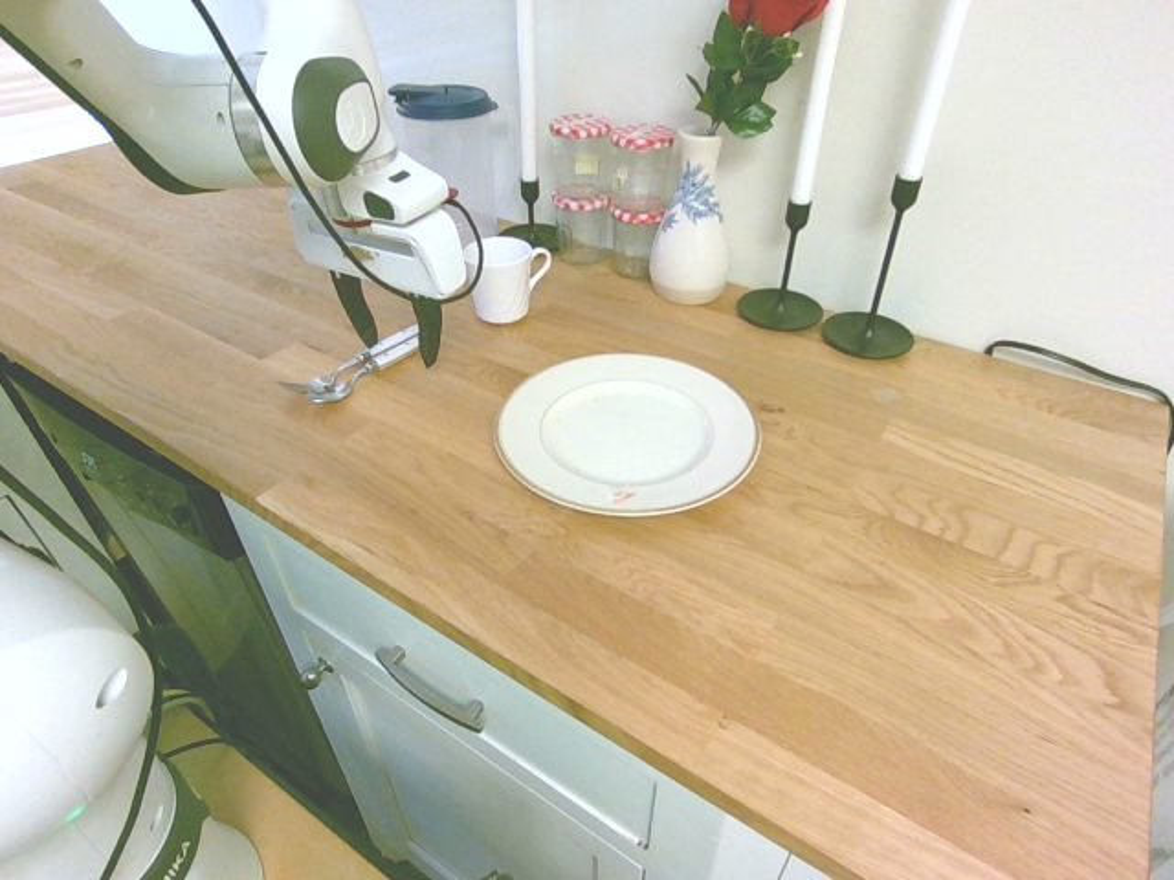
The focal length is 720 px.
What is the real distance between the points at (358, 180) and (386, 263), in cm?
8.5
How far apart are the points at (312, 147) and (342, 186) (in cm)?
11.0
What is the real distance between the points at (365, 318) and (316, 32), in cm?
30.6
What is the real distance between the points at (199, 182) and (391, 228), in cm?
15.2
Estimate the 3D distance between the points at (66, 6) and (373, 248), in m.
0.318
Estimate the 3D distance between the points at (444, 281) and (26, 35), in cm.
32.7
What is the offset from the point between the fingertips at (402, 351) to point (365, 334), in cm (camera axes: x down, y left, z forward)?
-1.8, 4.0, 0.0
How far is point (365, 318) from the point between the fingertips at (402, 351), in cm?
5.2
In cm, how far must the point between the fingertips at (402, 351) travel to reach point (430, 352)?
5.3
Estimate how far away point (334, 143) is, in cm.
52.4
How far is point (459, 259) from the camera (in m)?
0.674
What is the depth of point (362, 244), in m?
0.689
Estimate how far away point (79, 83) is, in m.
0.456
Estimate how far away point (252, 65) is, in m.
0.506
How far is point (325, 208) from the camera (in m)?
0.644
